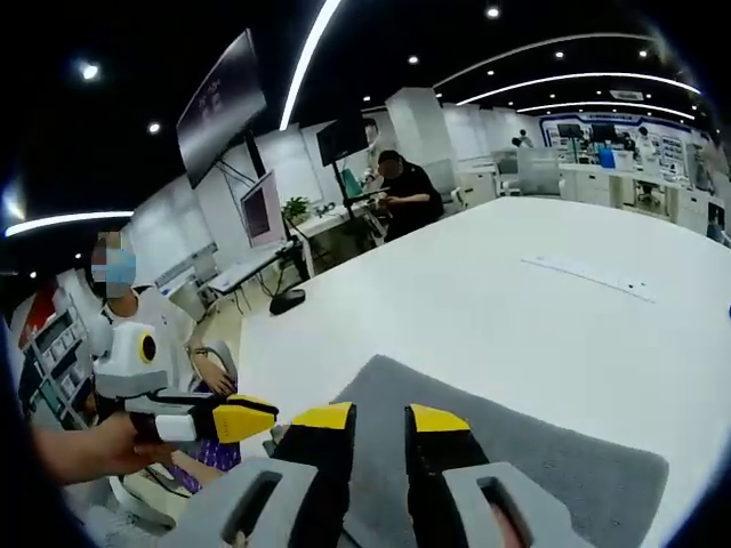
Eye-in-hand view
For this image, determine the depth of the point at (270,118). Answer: Approximately 276.8 centimetres.
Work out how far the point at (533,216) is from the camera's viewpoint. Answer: 64.7 centimetres.
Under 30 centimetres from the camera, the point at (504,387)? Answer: yes
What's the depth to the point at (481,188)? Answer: It's about 268.1 centimetres away.
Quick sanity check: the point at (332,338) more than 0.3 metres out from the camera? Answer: yes
